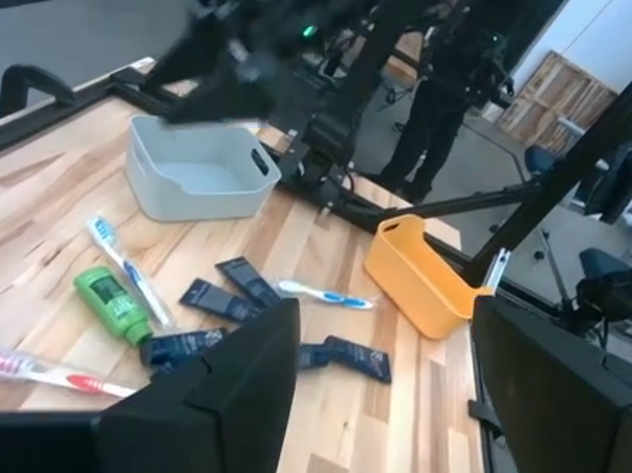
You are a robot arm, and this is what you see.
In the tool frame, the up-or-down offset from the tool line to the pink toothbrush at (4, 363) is 0.190m down.
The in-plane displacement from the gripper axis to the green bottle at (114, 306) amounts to 0.257m to the left and 0.182m down.
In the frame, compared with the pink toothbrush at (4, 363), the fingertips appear higher.
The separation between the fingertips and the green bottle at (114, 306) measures 0.448m.
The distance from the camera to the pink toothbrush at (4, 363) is 0.393m.
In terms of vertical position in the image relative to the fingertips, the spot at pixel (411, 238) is further up.
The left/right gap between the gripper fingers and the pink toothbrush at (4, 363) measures 0.313m to the left.
